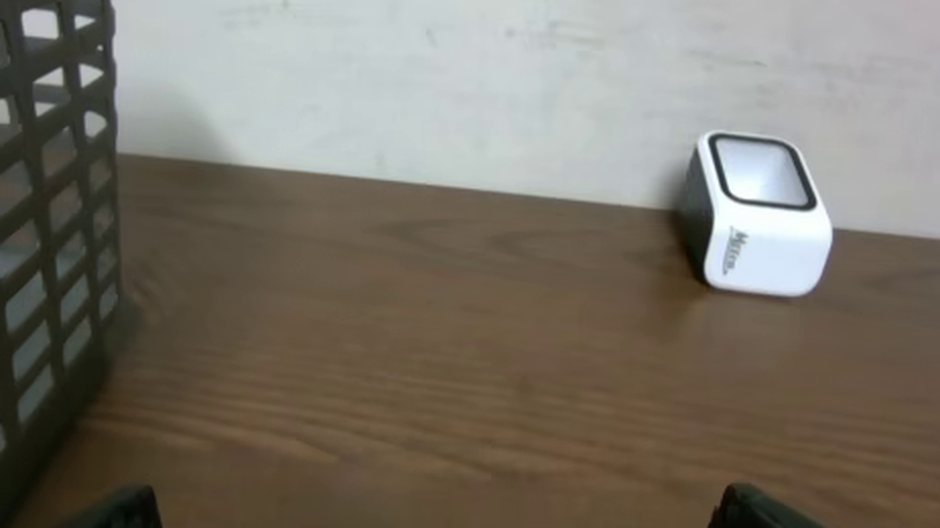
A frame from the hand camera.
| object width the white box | 0.11 m |
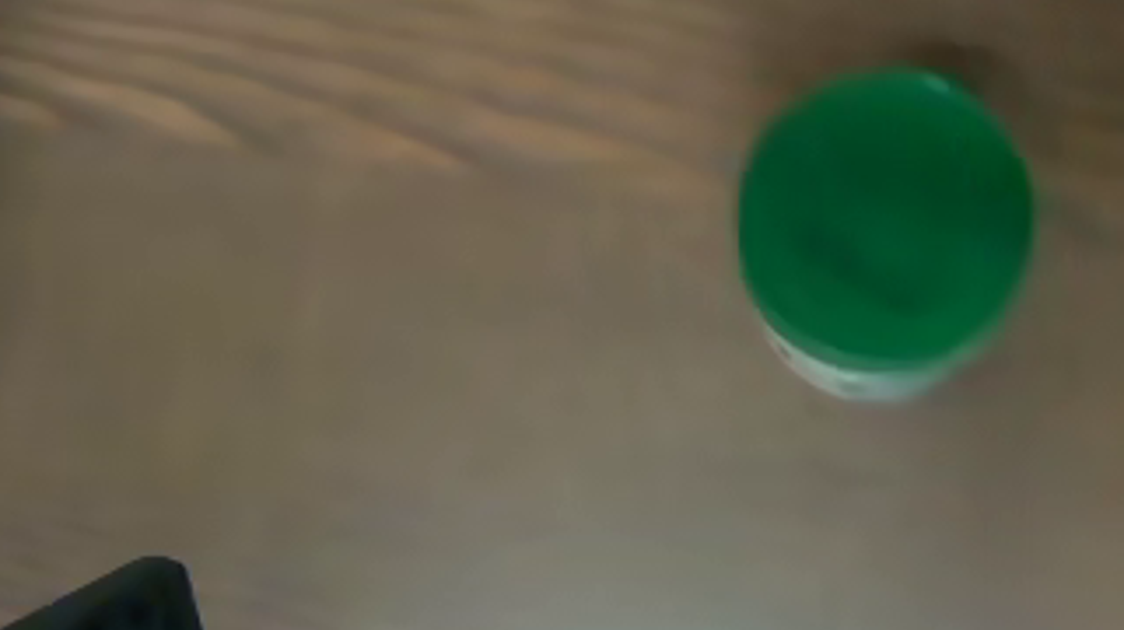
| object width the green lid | 0.06 m |
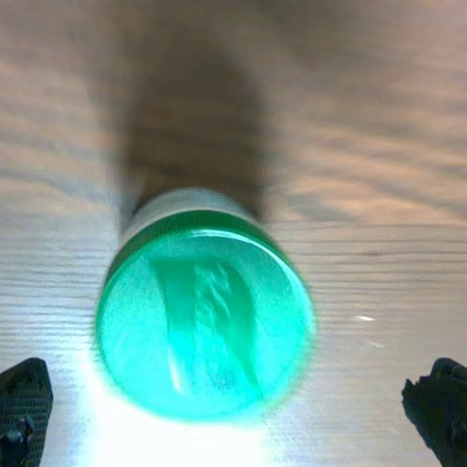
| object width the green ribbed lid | 0.06 m |
